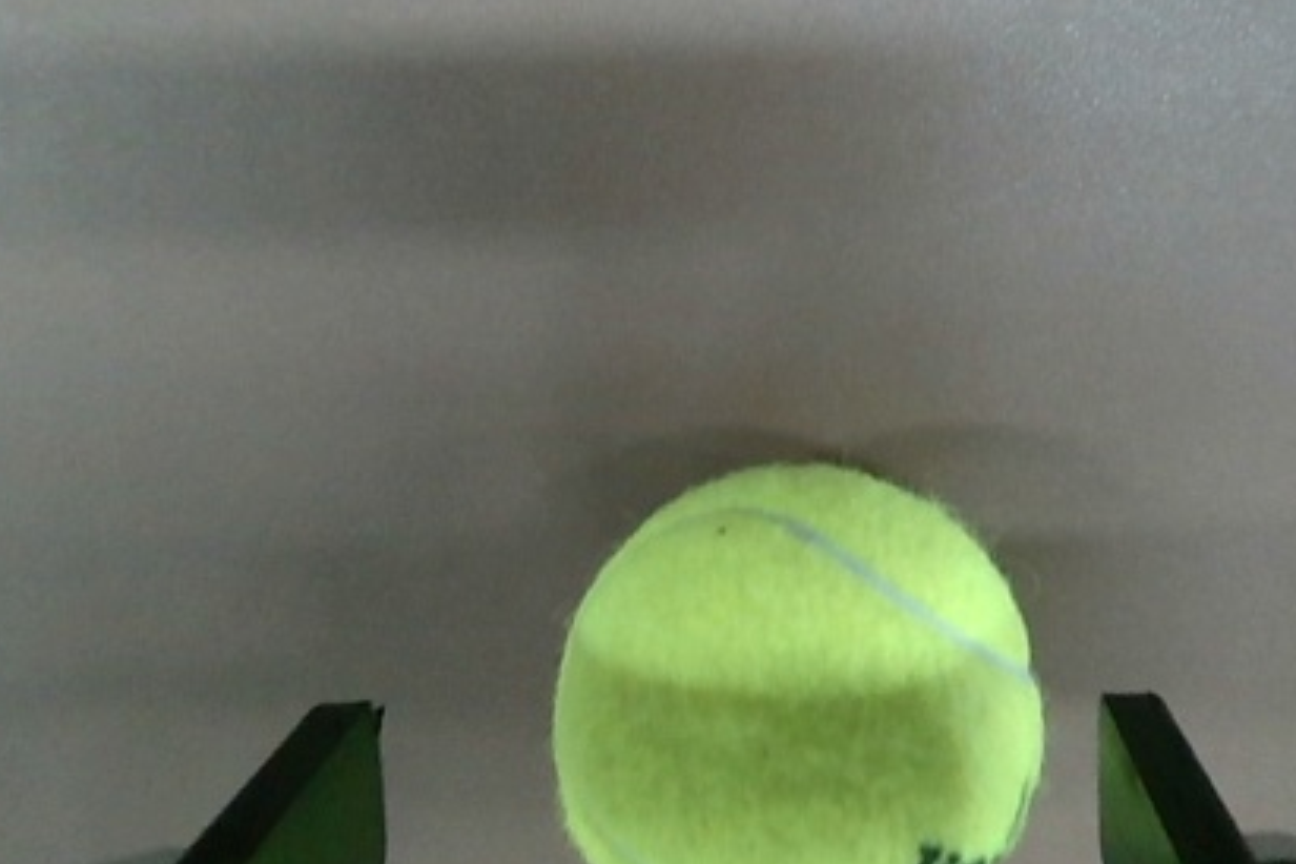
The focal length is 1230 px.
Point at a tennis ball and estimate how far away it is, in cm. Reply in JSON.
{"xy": [802, 720], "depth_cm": 15.0}
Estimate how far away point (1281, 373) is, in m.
0.19
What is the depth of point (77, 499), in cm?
20.0
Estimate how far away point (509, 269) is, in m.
0.19
